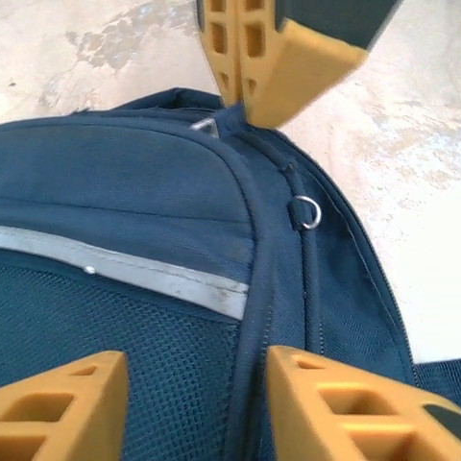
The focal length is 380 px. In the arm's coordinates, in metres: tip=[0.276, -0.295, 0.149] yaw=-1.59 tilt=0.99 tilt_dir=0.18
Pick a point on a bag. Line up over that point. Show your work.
Bag: pixel (62, 239)
Going straight down, the gripper lands at: (200, 368)
Offset right in the image: about -0.054 m
Offset up in the image: about 0.049 m
Image right, in the arm's axes = (cos(yaw), sin(yaw)) = (cos(-1.59), sin(-1.59)) = (-0.019, -1.000)
Image up, in the arm's axes = (-sin(yaw), cos(yaw)) = (1.000, -0.019)
Move = offset right * image right + offset up * image up = -0.054 * (-0.019, -1.000) + 0.049 * (1.000, -0.019) = (0.050, 0.053) m
Target = tip + move = (0.276, -0.295) + (0.050, 0.053) = (0.326, -0.242) m
Distance to move = sqrt(0.050^2 + 0.053^2) = 0.073 m
Lined up before moving (within 0.02 m)? 0.073 >= 0.02, so no
